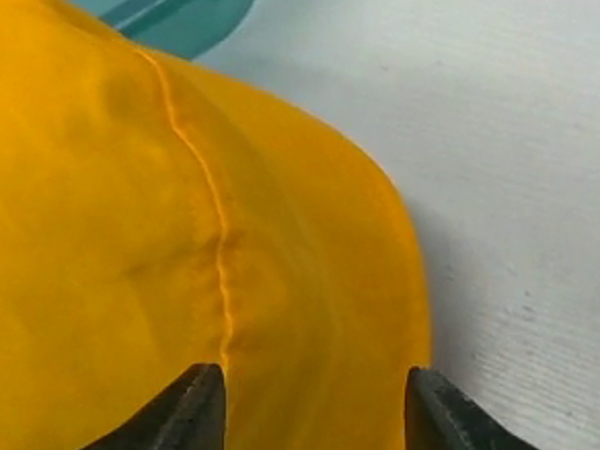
What distance separates the point at (138,194) from the camera?
(1) 12.9 inches
(2) 6.5 inches
(2)
Is the gap between the camera and the point at (516,13) smaller than 6 inches?
(1) Yes
(2) No
(2)
i need the depth for the point at (13,358)
(1) 0.6 inches
(2) 2.8 inches
(3) 1.3 inches
(4) 6.0 inches
(4)
Please identify which of the point at (294,416) and the point at (549,142) is nearest the camera.
(1) the point at (549,142)
(2) the point at (294,416)
(2)
Depth reading at the point at (416,157)?
(1) 8.6 inches
(2) 14.9 inches
(2)
